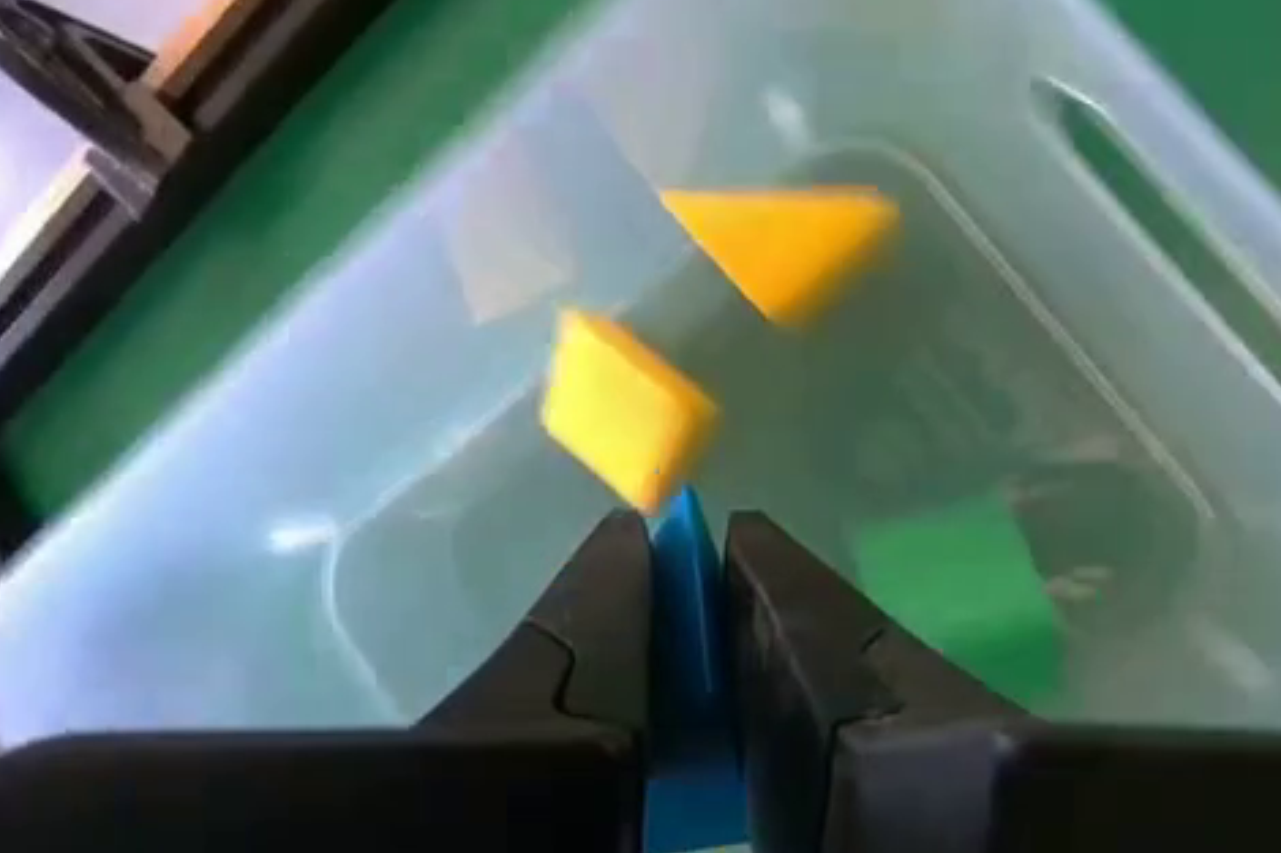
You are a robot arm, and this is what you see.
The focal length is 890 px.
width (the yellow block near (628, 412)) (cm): 3
